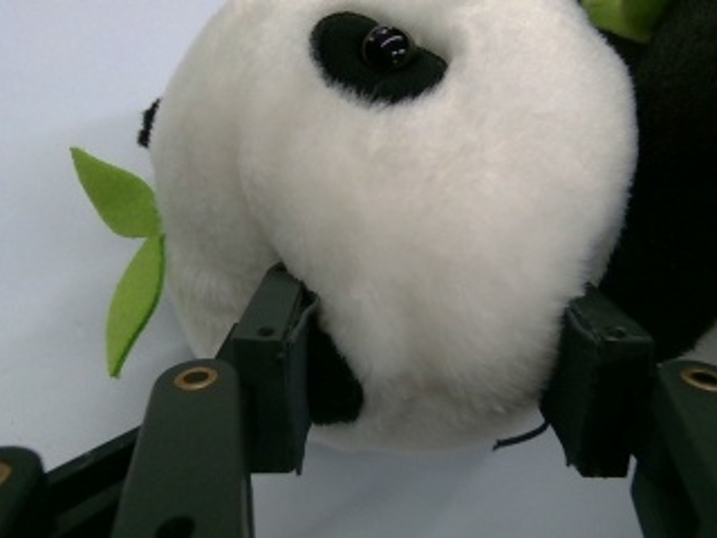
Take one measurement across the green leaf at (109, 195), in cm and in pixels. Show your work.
Real size ≈ 1.6 cm
Endpoints: (97, 208), (131, 174)
Size in pixels = √((131 - 97)² + (208 - 174)²) = 48 px
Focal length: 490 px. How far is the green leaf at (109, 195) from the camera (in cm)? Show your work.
Distance from the camera = focal length × real size / size in pixels = 490 × 1.6 / 48 = 16.3 cm
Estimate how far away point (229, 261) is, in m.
0.099
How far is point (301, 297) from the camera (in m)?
0.087
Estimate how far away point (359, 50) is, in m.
0.087
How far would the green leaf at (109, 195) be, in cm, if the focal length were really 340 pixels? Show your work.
Distance from the camera = focal length × real size / size in pixels = 340 × 1.6 / 48 = 11.3 cm
